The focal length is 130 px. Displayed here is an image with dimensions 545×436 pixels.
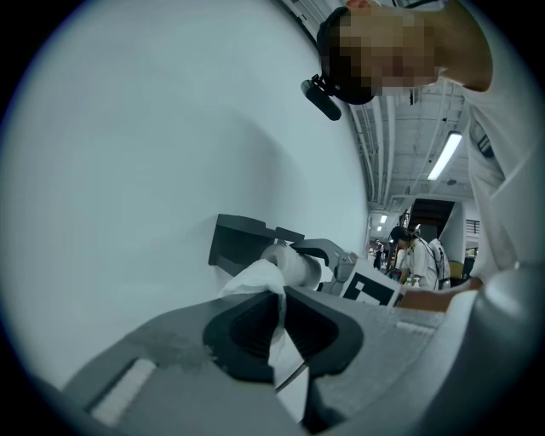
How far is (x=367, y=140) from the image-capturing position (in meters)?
1.483

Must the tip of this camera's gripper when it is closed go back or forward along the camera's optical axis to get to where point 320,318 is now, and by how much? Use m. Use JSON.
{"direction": "back", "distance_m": 0.051}

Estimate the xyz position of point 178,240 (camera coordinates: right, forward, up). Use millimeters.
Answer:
(-152, 176, -33)

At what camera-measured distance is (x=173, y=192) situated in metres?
0.164

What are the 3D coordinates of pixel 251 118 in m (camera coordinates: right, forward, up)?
(-0.052, 0.251, 0.234)

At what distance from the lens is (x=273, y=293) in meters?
0.090

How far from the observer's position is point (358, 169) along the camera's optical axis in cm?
158.5

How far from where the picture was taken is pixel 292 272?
8.04 inches

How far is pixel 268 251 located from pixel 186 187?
18.1cm

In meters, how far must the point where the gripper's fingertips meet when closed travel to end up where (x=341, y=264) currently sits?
0.098

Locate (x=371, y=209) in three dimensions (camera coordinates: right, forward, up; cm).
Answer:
(314.5, 357.6, 34.4)

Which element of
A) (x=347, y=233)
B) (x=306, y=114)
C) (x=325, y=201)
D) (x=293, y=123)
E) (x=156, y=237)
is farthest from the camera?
(x=347, y=233)

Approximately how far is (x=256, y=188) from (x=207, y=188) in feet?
0.370

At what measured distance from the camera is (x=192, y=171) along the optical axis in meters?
0.182

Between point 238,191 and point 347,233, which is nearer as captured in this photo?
point 238,191

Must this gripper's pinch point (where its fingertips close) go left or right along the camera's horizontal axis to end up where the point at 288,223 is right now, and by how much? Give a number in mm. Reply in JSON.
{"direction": "right", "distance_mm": 35}

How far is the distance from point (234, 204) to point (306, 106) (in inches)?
21.04

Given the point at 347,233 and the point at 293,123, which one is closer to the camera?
the point at 293,123

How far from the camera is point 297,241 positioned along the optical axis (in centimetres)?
25.4

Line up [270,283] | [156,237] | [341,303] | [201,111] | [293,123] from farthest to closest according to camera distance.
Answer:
1. [293,123]
2. [201,111]
3. [156,237]
4. [270,283]
5. [341,303]

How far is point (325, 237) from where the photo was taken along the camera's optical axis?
0.659m

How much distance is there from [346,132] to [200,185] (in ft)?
4.552

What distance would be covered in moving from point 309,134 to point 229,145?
1.252 feet

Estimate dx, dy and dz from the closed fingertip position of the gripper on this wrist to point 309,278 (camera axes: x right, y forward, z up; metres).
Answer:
(0.059, 0.117, -0.057)

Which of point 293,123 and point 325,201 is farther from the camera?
point 325,201

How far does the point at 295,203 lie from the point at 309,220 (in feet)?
0.416

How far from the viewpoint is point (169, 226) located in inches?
6.48
